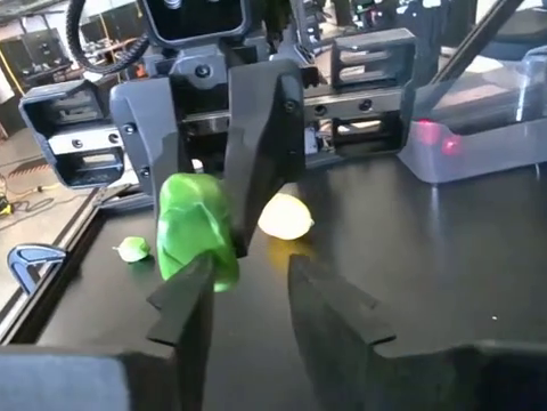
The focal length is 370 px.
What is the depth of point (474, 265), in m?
0.32
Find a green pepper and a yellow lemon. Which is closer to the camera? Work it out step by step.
Green pepper: pixel (194, 222), depth ~ 10.4 cm
Yellow lemon: pixel (285, 223), depth ~ 41.4 cm
Depths: 10.4 < 41.4
Closer: green pepper
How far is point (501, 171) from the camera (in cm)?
42.5
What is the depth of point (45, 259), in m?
0.51
